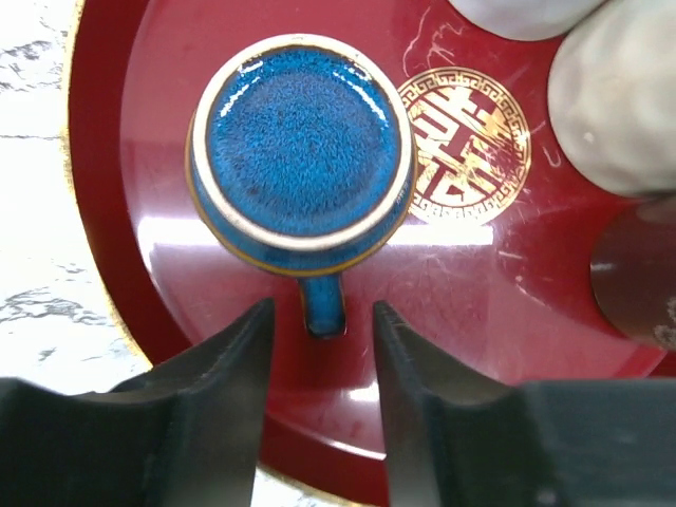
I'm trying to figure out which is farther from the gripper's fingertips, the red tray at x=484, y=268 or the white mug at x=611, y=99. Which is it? white mug
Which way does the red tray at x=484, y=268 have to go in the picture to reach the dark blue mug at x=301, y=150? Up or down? up
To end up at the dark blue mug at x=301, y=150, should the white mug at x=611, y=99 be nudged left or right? left
